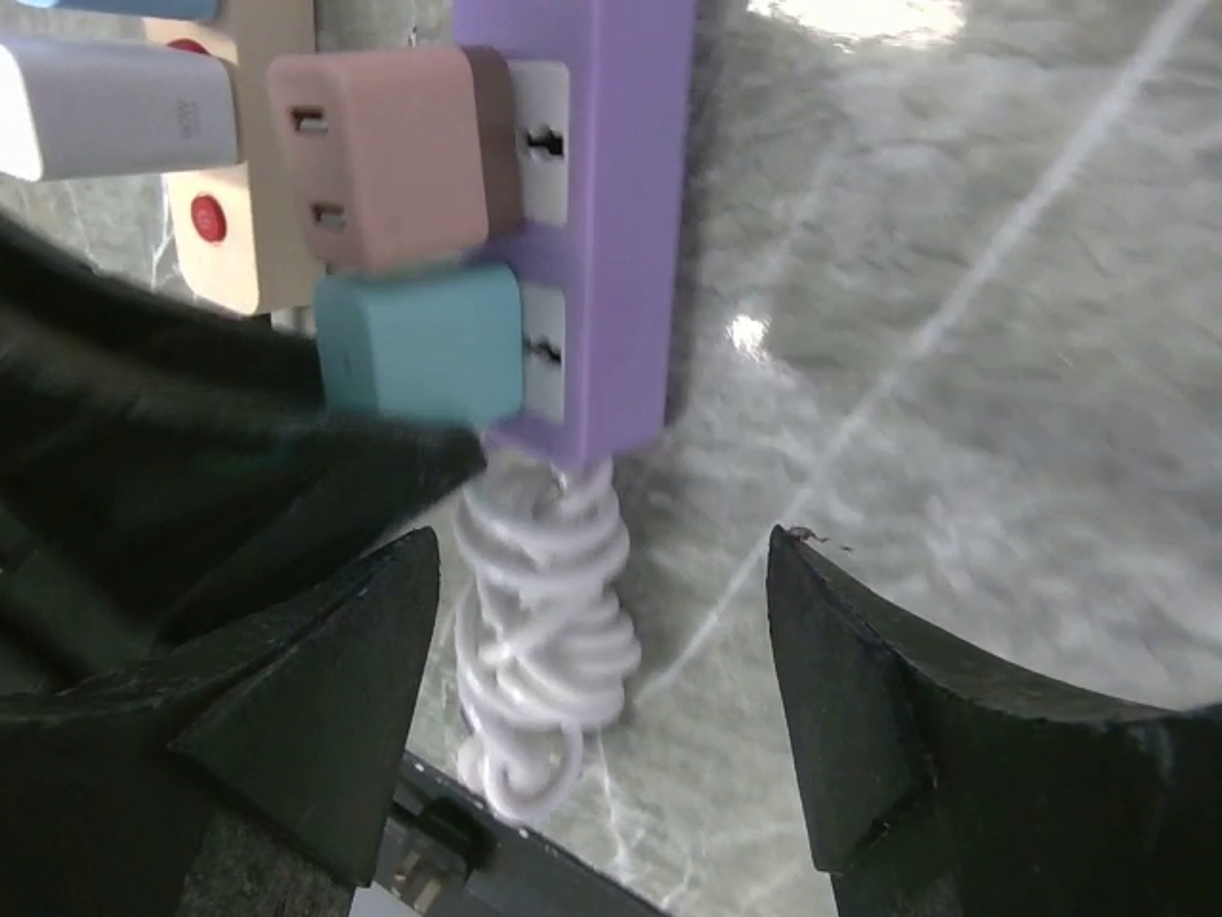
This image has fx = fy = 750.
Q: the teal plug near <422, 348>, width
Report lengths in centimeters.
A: 3.4 cm
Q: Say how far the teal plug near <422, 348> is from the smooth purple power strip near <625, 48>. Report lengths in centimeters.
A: 7.7 cm
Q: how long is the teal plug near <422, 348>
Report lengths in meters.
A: 0.047 m
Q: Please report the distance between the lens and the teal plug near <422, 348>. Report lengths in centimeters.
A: 17.0 cm
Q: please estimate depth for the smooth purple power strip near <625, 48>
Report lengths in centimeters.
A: 15.3 cm
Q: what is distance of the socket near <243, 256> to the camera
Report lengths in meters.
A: 0.250 m
